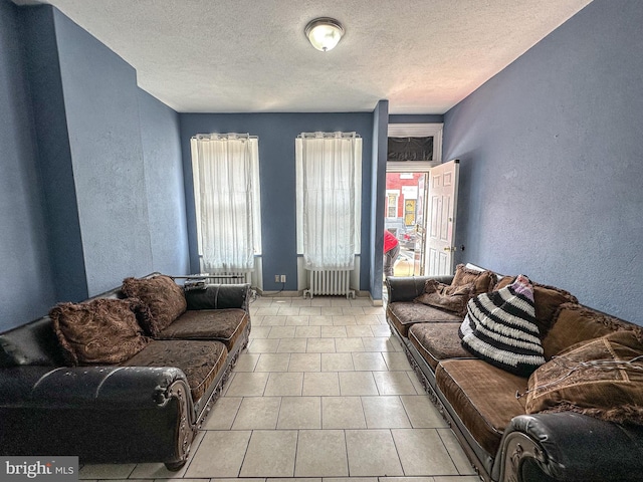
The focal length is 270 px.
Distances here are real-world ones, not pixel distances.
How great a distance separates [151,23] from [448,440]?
3.43m

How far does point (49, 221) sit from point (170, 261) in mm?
1747

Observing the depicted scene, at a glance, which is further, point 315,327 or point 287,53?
point 315,327

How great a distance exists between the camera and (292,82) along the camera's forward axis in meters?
2.90

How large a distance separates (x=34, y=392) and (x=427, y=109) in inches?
180

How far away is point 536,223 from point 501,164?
2.49 ft

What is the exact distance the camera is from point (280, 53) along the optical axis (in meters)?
2.32

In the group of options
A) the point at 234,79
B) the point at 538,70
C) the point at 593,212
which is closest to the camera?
the point at 593,212

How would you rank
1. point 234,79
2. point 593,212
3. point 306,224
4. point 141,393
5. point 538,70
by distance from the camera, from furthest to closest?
1. point 306,224
2. point 234,79
3. point 538,70
4. point 593,212
5. point 141,393

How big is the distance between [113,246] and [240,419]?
5.65 feet

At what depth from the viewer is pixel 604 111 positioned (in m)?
1.65

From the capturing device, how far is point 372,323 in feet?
10.7

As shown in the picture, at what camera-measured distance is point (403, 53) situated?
233 centimetres

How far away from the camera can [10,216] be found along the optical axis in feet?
5.45

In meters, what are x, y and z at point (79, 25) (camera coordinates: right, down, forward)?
(-1.75, -1.56, 1.95)

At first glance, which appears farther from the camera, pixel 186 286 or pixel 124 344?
pixel 186 286

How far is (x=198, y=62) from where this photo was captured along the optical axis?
2465 millimetres

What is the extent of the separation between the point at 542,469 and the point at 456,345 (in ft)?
3.13

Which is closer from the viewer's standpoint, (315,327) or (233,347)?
(233,347)

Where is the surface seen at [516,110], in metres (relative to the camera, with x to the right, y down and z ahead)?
(1.76, -1.17, 2.42)

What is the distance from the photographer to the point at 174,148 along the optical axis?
3.75 metres

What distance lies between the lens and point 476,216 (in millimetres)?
3088

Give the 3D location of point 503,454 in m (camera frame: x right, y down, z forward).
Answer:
(0.77, 0.90, 1.14)
